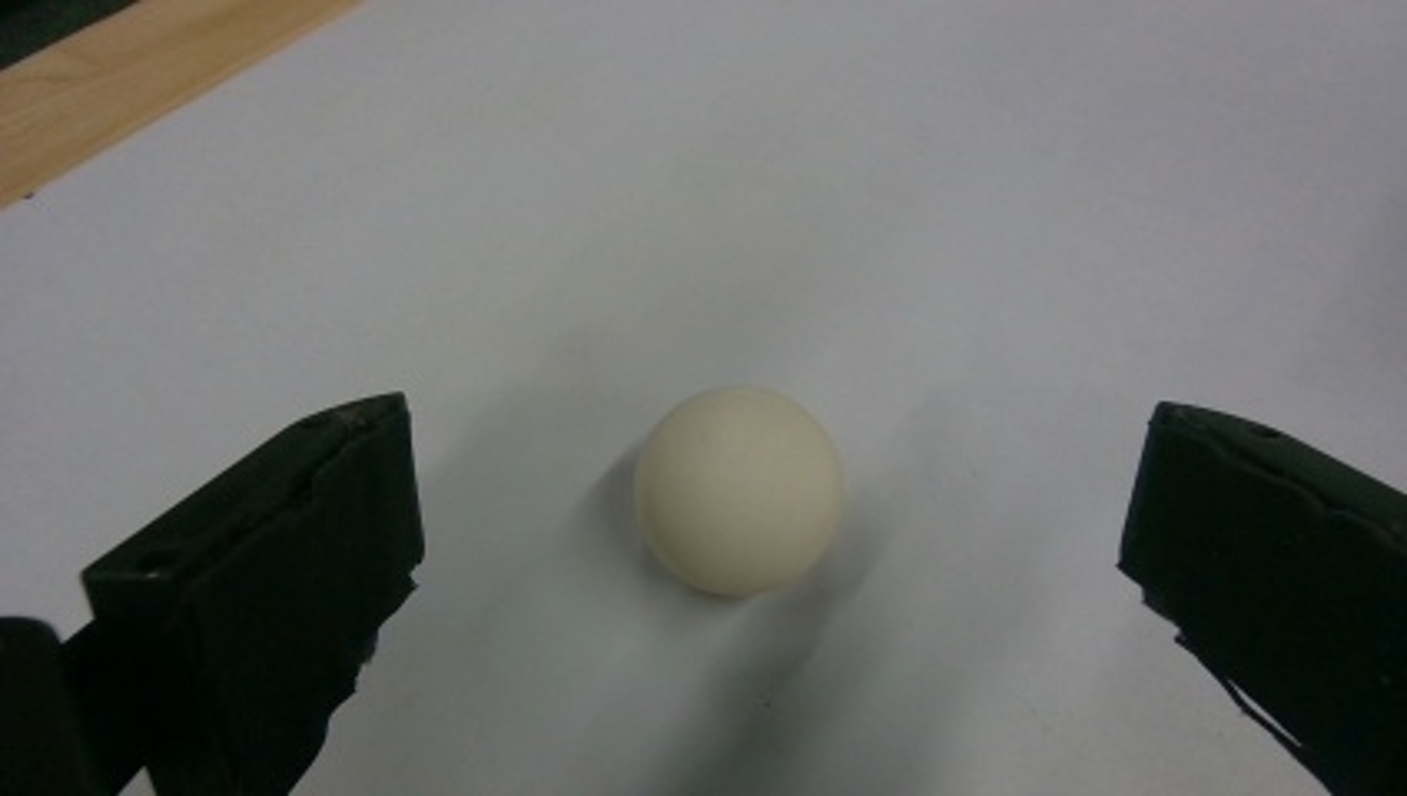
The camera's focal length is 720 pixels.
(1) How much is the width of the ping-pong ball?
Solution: Approximately 3.8 centimetres.
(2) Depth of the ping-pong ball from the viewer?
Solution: Approximately 12.5 centimetres.
